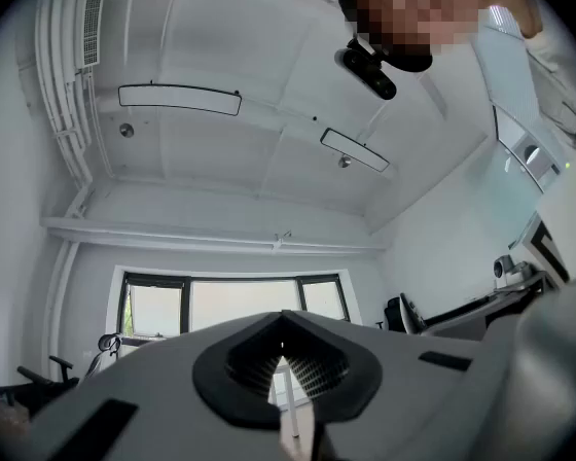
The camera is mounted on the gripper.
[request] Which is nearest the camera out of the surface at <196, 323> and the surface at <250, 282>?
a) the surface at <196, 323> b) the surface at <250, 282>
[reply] a)
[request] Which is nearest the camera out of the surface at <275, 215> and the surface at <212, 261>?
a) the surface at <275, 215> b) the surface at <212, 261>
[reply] b)
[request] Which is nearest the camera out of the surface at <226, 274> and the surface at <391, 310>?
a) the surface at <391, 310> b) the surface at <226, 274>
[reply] b)
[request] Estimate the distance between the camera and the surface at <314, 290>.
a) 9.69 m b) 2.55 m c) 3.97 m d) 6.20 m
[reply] b)
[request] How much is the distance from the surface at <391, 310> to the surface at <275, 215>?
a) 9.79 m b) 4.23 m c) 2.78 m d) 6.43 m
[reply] c)
